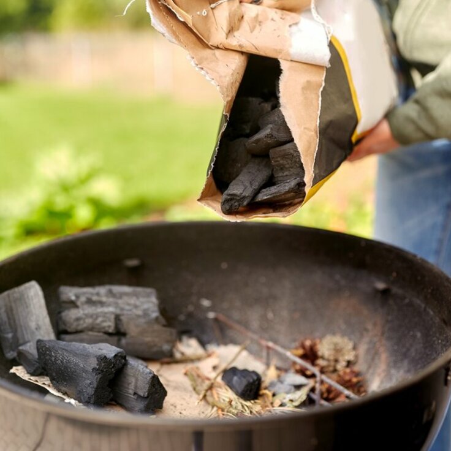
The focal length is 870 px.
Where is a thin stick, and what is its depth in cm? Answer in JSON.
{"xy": [282, 352], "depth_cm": 106.8}
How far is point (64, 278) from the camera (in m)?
1.052
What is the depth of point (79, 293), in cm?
101.2
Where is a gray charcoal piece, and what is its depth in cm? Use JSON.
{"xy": [135, 342], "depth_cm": 99.7}
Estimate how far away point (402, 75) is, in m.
1.084
